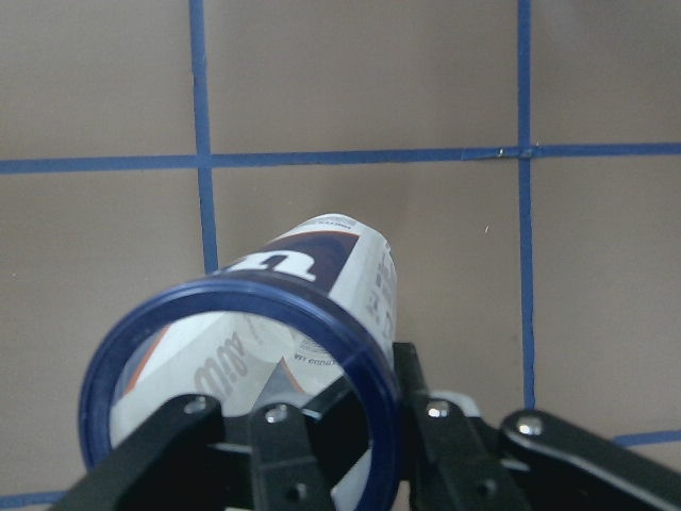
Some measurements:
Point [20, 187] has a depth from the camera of 14 in.
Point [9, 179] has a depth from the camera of 14 in.
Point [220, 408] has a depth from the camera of 4 in.
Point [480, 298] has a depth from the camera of 15 in.
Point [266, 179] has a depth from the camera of 14 in.
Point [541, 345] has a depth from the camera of 16 in.
